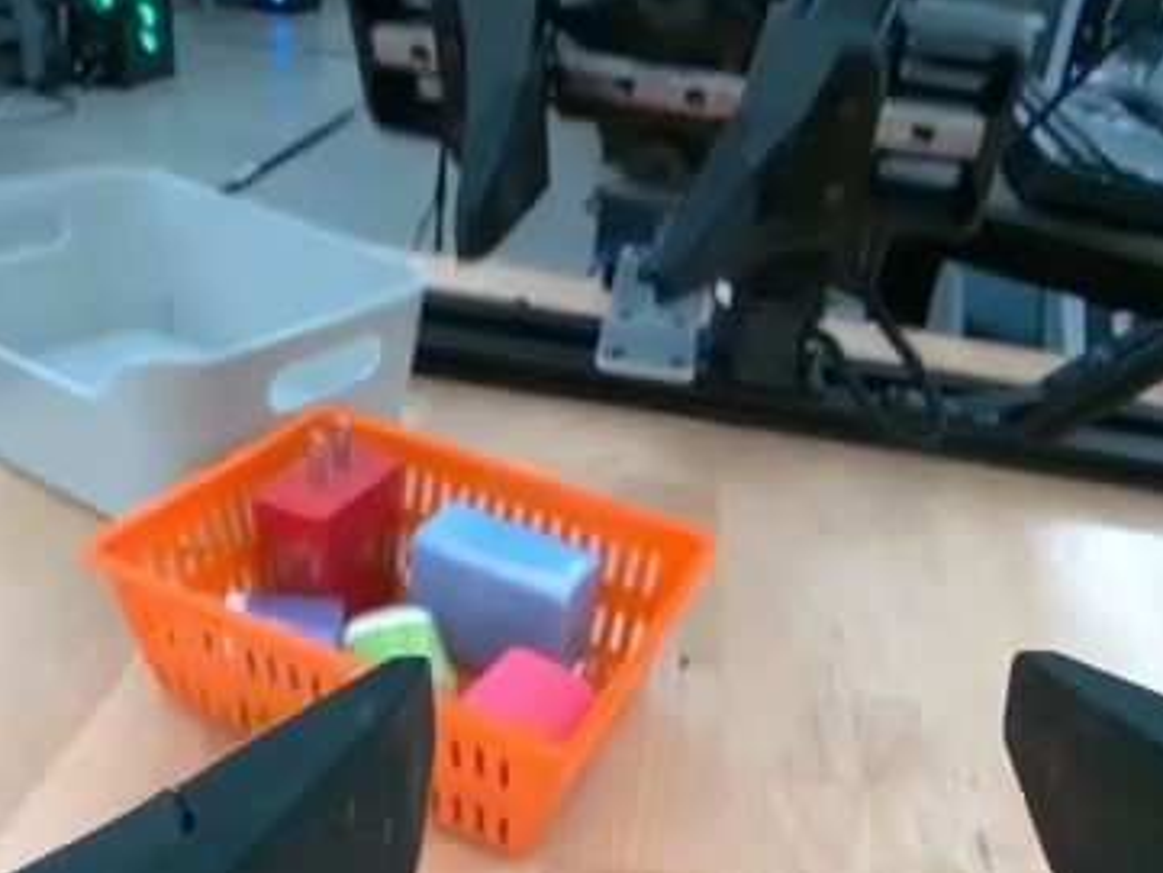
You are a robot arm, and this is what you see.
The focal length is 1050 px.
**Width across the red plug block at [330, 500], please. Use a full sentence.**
The physical width of the red plug block at [330, 500] comes out to 4.5 cm.

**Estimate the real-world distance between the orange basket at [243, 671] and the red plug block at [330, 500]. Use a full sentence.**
A straight line from the orange basket at [243, 671] to the red plug block at [330, 500] would be 5.9 cm long.

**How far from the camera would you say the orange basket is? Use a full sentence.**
Seen from the camera, the orange basket lies at a depth of 28.8 cm.

